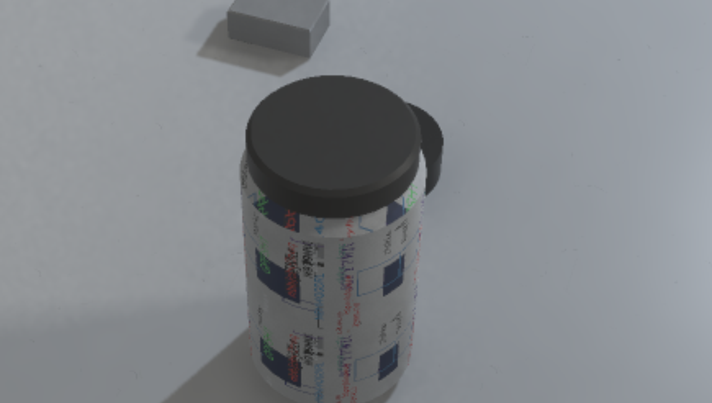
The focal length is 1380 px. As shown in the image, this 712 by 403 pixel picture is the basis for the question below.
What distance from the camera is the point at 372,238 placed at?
1.646 feet

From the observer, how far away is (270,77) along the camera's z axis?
723mm

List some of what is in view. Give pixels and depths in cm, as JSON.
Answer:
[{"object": "jar", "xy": [333, 238], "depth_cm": 49.7}, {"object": "block", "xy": [279, 18], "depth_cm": 72.6}]

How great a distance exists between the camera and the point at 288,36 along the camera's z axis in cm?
72.8

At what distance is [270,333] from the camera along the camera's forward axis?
0.553 m

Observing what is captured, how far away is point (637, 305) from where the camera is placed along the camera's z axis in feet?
2.043

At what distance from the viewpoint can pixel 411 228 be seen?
0.517 metres

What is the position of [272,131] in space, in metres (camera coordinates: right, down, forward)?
(-0.031, -0.026, 0.505)

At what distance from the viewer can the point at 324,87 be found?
1.713 ft

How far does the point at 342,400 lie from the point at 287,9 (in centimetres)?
24.7

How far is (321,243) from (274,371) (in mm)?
92

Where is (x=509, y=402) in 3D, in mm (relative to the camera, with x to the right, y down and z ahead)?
(65, 85, 585)

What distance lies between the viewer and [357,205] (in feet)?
1.609
